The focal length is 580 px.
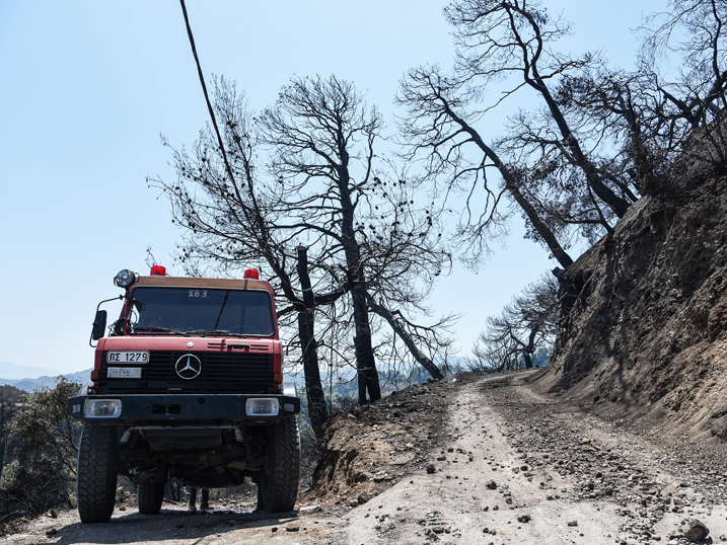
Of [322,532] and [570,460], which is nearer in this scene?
[322,532]

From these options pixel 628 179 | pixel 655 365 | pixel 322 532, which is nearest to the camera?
pixel 322 532

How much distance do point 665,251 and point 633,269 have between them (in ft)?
6.23

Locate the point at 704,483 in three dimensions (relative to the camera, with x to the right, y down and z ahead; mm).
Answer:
(3436, 2133, 5672)

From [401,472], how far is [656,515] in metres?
3.65

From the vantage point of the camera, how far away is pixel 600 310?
1463 centimetres

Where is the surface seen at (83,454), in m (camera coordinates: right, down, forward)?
(-3.20, 2.09, 6.79)

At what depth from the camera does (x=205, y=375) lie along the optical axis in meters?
6.86

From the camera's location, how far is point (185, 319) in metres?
7.66

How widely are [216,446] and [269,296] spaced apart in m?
2.20

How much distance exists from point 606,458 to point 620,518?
91.0 inches

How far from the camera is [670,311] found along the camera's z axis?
34.4 feet

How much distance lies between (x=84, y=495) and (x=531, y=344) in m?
32.9

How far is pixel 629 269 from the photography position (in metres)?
13.6

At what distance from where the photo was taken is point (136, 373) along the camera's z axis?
22.1ft

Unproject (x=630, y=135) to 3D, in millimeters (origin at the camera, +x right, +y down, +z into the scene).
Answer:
(6082, -3134, 12907)

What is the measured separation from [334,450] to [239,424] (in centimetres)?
386

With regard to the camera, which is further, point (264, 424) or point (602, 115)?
point (602, 115)

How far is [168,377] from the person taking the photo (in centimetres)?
678

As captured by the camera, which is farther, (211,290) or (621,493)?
(211,290)

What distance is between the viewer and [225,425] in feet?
21.8

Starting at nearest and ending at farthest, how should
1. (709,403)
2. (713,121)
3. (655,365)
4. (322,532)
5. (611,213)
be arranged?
1. (322,532)
2. (709,403)
3. (655,365)
4. (713,121)
5. (611,213)

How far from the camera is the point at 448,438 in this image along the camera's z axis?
32.1 feet
